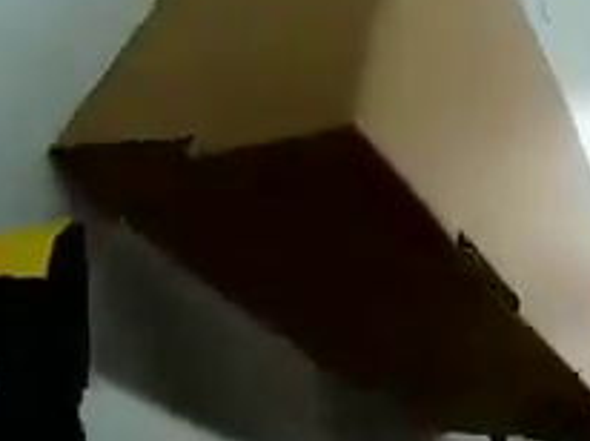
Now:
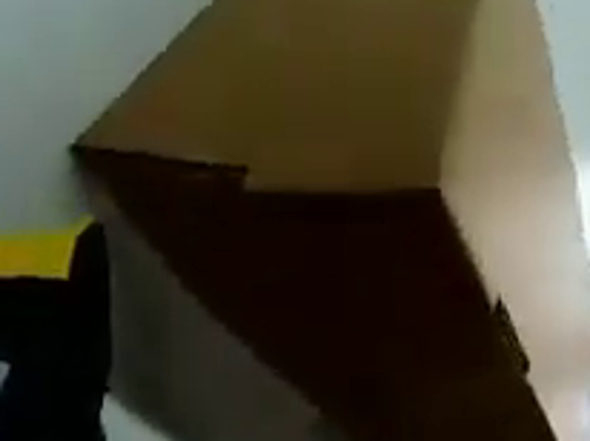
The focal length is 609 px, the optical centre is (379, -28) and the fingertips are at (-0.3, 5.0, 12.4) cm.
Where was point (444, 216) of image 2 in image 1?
[371, 152]
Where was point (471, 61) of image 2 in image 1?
out of view
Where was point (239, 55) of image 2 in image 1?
[192, 34]
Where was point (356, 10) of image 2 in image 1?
out of view
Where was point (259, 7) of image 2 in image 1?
out of view
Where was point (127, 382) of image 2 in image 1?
[163, 381]
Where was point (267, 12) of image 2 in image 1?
out of view
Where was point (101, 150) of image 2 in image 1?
[75, 148]
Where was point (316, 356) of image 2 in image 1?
[330, 322]
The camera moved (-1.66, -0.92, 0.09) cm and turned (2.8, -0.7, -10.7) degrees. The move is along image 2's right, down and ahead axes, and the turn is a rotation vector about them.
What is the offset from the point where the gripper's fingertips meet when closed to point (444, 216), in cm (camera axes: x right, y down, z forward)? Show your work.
Same point in image 1: (371, 152)
Lens distortion: significant, but it mostly cancels in the depth
Corrected for the turn = (371, 152) rotated by (-2.8, 0.7, 10.7) degrees = (342, 181)
Disparity in x = 342 − 444 = -102 px
Pixels from centre = 342 − 379 = -37 px
Depth = (focal length × move right − pixels from centre × move ahead) ÷ disparity = (609 × (-1.66) − (-37) × 0.09) ÷ (-102) = (-1010.94 − (-3.33)) ÷ (-102) = -1007.61 ÷ (-102) = 9.9 cm
Right of the camera ≈ 1.1 cm
Down from the camera ≈ 4.2 cm
Offset = (right, down, depth) − fingertips = (1.1, 4.2, 9.9) − (-0.3, 5.0, 12.4) = (1.4, -0.8, -2.5) cm
Would closing now pinch that exact spot? maybe
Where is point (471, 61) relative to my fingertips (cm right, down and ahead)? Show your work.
Same point in image 1: out of view, so can't triangulate
Depth by eye ≈ 13.1 cm
Right of the camera = (x − centre x) × depth ÷ focal length = (471 − 379) × 13.1 ÷ 609 = 2.0 cm
Down from the camera = (y − centre y) × depth ÷ focal length = (61 − (-28)) × 13.1 ÷ 609 = 1.9 cm
Offset = (right, down, depth) − fingertips = (2.0, 1.9, 13.1) − (-0.3, 5.0, 12.4) = (2.3, -3.1, 0.7) cm
Would closing now pinch that exact spot? no
